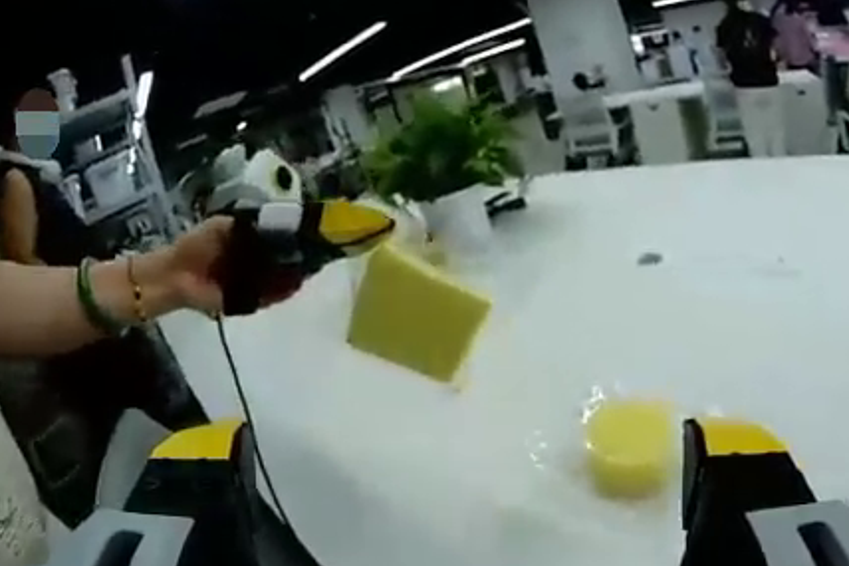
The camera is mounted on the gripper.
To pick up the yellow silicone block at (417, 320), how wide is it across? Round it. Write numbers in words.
eight centimetres
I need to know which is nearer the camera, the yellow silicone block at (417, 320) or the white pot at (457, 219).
the yellow silicone block
